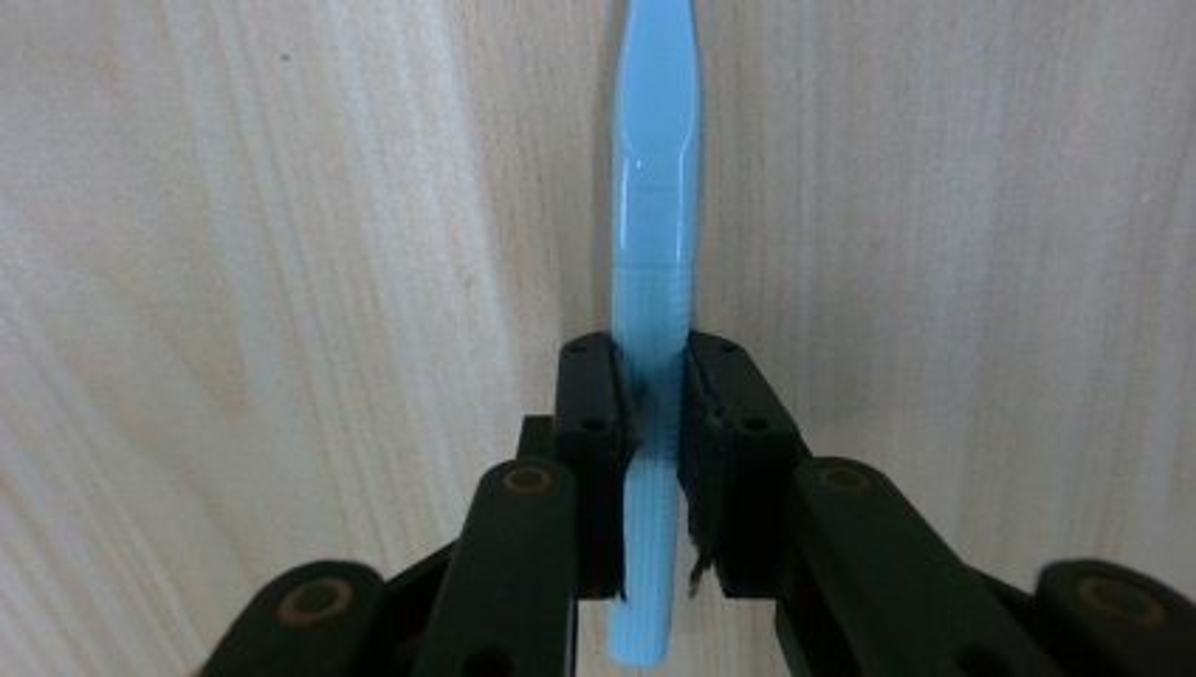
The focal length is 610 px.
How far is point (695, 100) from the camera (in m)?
0.08
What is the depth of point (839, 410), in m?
0.11
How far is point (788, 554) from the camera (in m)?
0.07
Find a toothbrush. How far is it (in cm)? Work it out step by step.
Pixel: (658, 97)
Opposite edges: (612, 332), (685, 333)
Size in the image = √((685 − 612)² + (333 − 332)²) = 73 px
Real size ≈ 1.0 cm
Distance = focal length × real size ÷ size in the image = 610 × 1.0 ÷ 73 = 8.4 cm
